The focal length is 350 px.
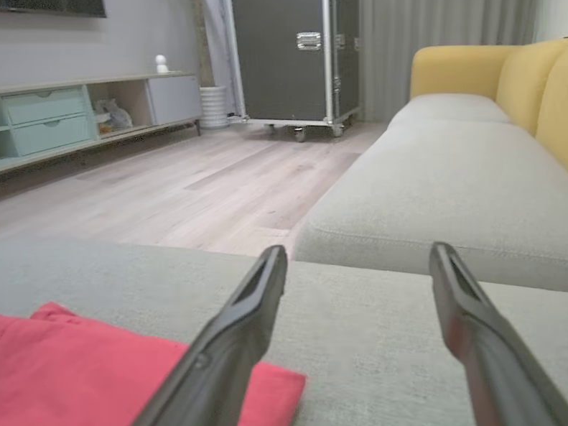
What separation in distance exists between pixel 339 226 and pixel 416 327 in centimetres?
30.9

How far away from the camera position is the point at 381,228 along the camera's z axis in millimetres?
554

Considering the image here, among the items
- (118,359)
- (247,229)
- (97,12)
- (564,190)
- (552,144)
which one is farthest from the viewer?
(97,12)

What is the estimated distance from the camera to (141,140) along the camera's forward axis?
312.1 centimetres

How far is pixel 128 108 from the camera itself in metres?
2.783

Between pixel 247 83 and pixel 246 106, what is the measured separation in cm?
16.8

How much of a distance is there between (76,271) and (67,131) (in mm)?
2044

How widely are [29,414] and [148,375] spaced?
67 mm

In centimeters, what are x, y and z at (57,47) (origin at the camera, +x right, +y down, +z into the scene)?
(-137.1, -101.8, 245.2)

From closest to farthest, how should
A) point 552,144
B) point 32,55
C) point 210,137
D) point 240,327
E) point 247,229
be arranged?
1. point 240,327
2. point 552,144
3. point 247,229
4. point 32,55
5. point 210,137

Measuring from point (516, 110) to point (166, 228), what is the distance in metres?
1.608

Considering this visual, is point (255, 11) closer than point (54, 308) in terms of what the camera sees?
No

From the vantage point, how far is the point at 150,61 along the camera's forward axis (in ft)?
10.187

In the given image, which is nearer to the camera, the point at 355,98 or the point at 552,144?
the point at 552,144

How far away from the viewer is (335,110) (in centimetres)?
265.6

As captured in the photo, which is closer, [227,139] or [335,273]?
[335,273]

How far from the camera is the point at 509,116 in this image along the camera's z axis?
162.0 centimetres

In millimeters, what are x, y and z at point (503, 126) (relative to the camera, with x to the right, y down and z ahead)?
(808, -325, 1195)

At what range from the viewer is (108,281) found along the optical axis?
1.357ft

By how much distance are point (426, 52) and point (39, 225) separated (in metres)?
2.501

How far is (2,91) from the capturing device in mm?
1870

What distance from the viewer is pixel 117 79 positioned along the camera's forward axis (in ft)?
7.990

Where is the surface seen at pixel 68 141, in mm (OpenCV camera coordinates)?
(-1173, -390, 2202)
